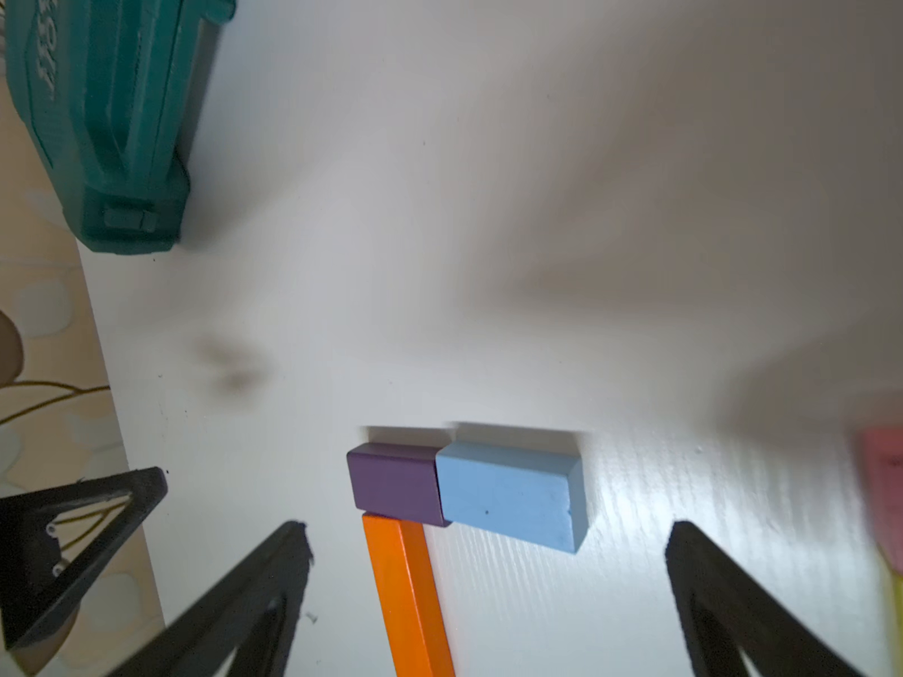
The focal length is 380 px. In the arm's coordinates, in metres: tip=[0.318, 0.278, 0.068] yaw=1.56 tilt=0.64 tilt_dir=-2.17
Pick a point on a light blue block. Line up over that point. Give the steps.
Light blue block: at (507, 498)
Where the gripper would land: (553, 472)
Gap right in the picture ≈ -0.018 m
Gap up in the picture ≈ -0.014 m
Picture right, in the arm's axes = (cos(yaw), sin(yaw)) = (cos(1.56), sin(1.56)) = (0.011, 1.000)
Picture up, in the arm's axes = (-sin(yaw), cos(yaw)) = (-1.000, 0.011)
Move = gap right × picture right + gap up × picture up = -0.018 × (0.011, 1.000) + (-0.014) × (-1.000, 0.011) = (0.014, -0.018) m
Target = tip + move = (0.318, 0.278) + (0.014, -0.018) = (0.332, 0.260) m
Length of the move = √(0.014² + (-0.018)²) = 0.023 m
Lined up before the move (within 0.02 m)? 0.023 ≥ 0.02, so no
